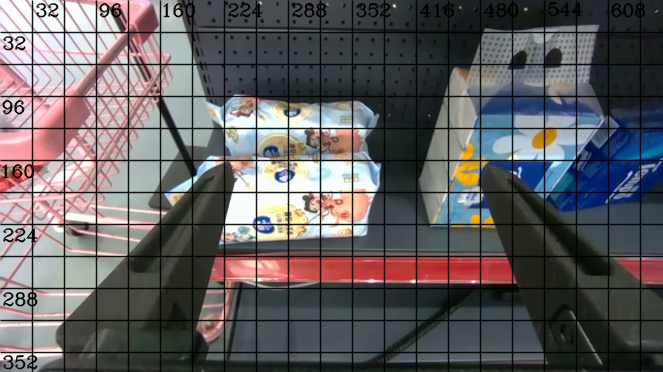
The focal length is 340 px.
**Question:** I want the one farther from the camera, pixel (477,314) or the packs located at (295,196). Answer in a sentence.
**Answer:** Between pixel (477,314) and the packs located at (295,196), the greater distance from the camera belongs to pixel (477,314).

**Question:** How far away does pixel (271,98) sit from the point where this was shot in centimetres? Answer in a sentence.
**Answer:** From where the picture was taken, pixel (271,98) is about 63.2 cm away.

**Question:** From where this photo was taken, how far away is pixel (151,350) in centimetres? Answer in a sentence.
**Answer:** Pixel (151,350) appears at a camera distance of 6.1 cm.

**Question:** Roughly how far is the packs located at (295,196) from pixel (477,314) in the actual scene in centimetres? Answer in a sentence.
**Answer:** The vector from the packs located at (295,196) to pixel (477,314) has a length of 65.2 cm.

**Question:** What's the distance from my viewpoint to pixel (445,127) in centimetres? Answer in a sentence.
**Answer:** Relative to the camera, pixel (445,127) sits at a depth of 43.1 cm.

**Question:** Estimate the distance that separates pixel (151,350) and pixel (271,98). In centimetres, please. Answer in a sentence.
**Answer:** Measured in 3D, the distance from pixel (151,350) to pixel (271,98) is 60.9 cm.

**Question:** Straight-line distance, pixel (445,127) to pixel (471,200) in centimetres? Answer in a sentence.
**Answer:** The distance from pixel (445,127) to pixel (471,200) is 10.0 cm.

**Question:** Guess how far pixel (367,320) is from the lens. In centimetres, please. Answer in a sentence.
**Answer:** The camera sees pixel (367,320) at a depth of 80.6 cm.

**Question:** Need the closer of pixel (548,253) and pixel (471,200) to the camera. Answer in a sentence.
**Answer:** The nearer to the camera, of pixel (548,253) and pixel (471,200), is pixel (548,253).

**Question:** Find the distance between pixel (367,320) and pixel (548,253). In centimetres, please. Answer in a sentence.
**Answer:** In the real scene, pixel (367,320) and pixel (548,253) are separated by 77.8 cm, point to point.

